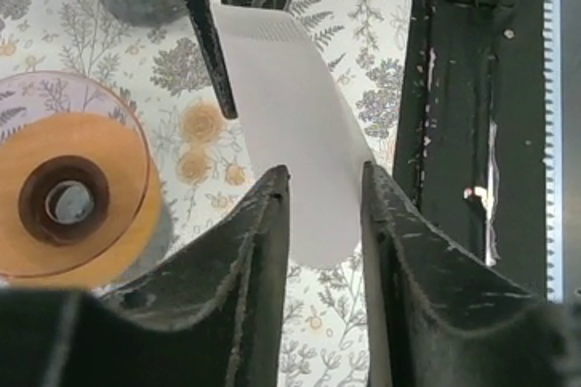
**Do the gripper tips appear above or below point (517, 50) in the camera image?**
In the camera image, the gripper tips are below point (517, 50).

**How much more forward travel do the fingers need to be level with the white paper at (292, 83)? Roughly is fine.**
Around 3 cm to go.

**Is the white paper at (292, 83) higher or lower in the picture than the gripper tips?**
The white paper at (292, 83) is higher in the picture.

